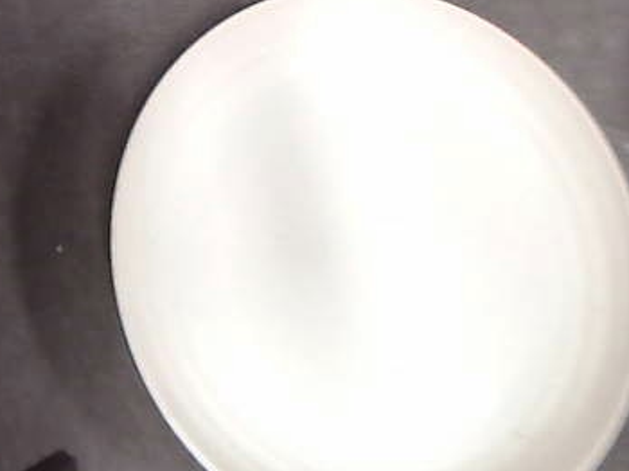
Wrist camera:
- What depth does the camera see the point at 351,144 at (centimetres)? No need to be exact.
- 32 centimetres
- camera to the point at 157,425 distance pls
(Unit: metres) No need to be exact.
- 0.27 metres
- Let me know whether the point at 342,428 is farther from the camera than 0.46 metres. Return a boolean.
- false
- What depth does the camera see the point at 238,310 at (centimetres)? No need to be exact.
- 29 centimetres
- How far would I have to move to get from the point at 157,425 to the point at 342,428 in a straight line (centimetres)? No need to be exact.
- 6 centimetres
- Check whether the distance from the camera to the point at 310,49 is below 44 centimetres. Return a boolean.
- true
